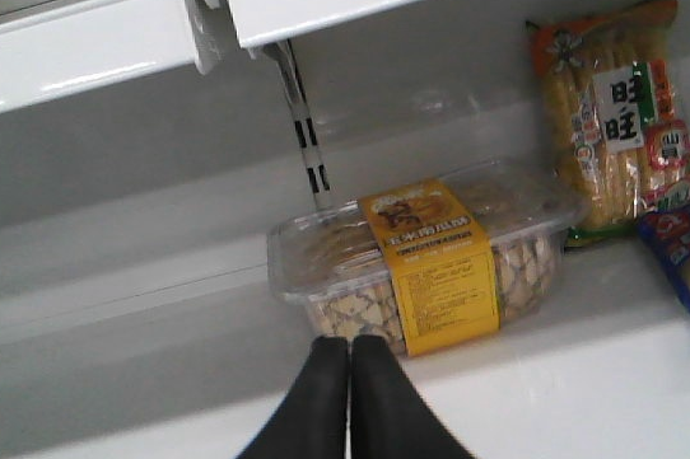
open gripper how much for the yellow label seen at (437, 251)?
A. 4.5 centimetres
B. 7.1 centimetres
B
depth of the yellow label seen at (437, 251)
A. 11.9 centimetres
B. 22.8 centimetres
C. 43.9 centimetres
C
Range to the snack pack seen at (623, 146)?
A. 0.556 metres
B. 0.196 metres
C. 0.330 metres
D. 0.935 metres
A
